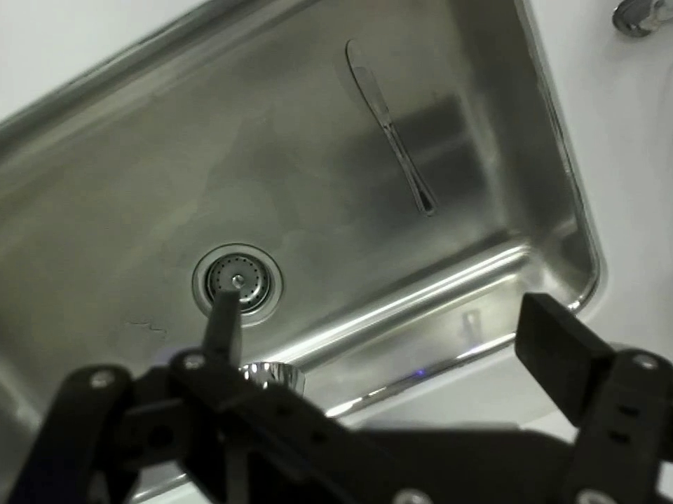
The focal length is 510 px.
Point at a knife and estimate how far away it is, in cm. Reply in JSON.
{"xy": [392, 129], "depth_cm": 58.2}
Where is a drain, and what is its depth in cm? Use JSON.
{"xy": [238, 280], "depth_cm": 65.5}
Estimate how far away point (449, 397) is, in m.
0.56
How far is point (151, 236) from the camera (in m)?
0.62
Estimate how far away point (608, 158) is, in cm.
45.9
